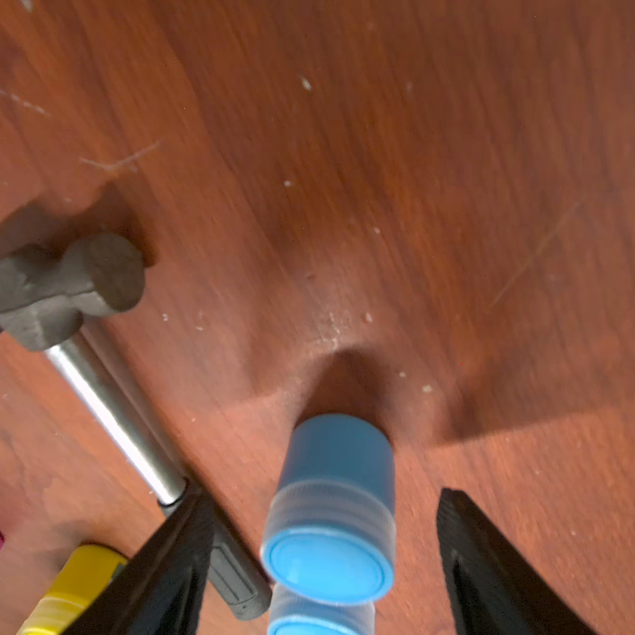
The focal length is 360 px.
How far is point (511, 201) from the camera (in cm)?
6.8
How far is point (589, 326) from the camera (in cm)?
7.8
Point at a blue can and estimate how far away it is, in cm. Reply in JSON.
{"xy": [334, 496], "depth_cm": 8.2}
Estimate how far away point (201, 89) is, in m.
0.066
